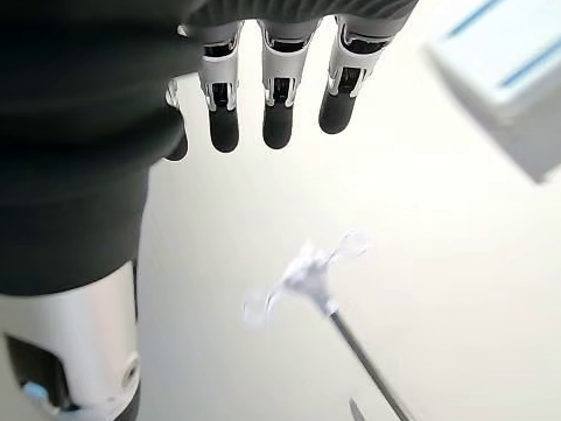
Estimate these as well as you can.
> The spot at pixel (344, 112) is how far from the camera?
0.145 metres.
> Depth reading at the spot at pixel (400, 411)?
0.395 metres.
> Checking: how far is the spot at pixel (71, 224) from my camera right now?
0.048 metres.
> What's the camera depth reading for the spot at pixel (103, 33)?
0.040 metres.
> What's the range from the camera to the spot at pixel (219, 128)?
0.144 metres.
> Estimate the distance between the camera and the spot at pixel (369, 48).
0.115 metres.
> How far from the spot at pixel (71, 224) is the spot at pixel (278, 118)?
0.112 metres.
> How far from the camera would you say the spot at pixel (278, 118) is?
0.149 metres.
